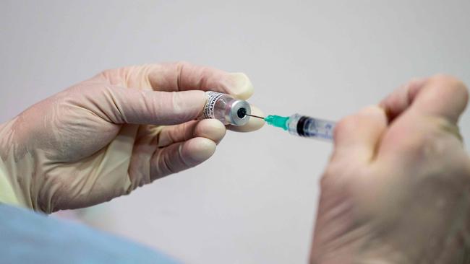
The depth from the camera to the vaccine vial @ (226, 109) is 43 centimeters.
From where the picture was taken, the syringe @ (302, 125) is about 38 centimeters away.
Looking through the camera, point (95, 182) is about 48 centimeters away.
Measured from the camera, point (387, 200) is 30 centimeters away.
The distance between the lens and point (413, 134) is 31 centimeters.
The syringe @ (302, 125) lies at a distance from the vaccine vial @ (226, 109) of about 7 centimeters.
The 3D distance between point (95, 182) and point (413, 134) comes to 26 centimeters.
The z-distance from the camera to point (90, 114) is 46 centimeters.
